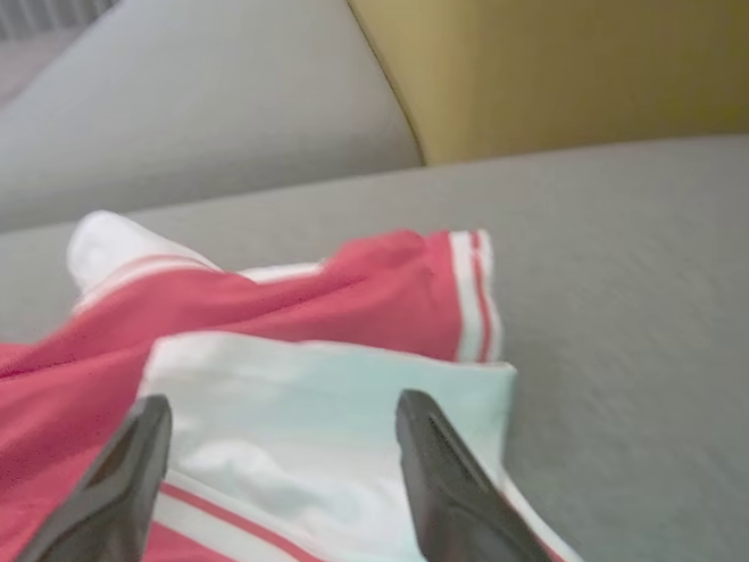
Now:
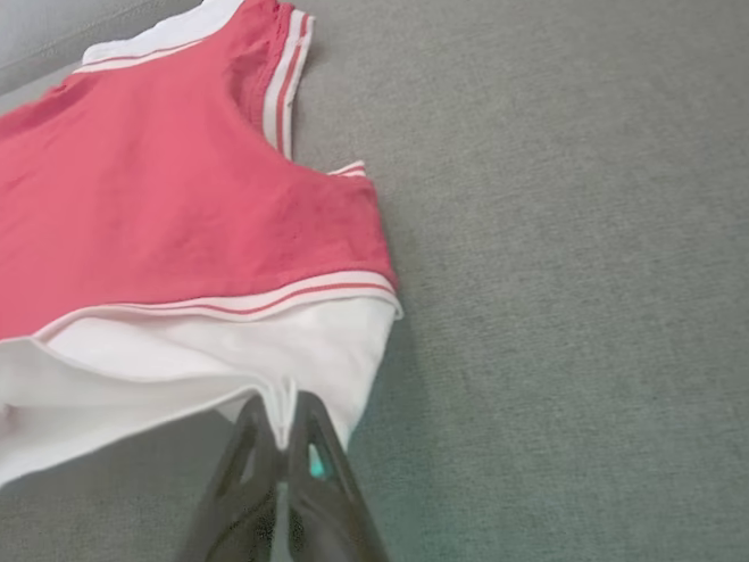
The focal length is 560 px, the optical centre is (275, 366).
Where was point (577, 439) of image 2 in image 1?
out of view
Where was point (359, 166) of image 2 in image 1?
hidden
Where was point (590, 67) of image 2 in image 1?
[623, 414]
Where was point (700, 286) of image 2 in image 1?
out of view
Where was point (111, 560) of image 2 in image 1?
out of view
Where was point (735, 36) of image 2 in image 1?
out of view
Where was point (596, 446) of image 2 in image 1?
out of view
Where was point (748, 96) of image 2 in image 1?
out of view
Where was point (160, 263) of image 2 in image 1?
out of view
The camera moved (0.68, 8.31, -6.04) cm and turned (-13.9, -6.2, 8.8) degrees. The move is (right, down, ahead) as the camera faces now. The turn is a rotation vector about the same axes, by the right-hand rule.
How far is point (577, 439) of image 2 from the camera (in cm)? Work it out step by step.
In image 1: out of view, so can't triangulate
Depth by eye ~ 18.7 cm
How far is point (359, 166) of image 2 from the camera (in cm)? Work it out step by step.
In image 1: hidden, so can't triangulate
Depth by eye ~ 25.9 cm
